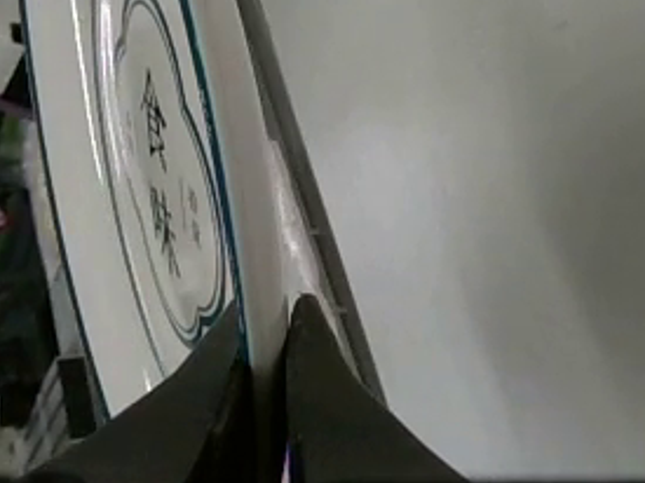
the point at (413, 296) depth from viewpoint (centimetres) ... 46.2
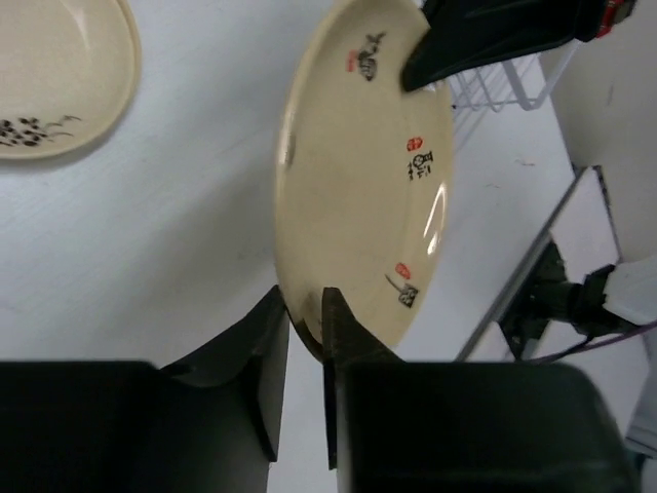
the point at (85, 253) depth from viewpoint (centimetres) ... 28.3
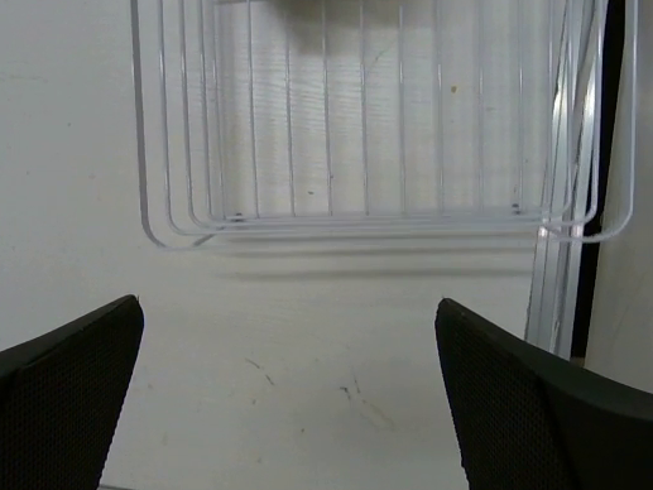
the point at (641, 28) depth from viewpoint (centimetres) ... 38.8
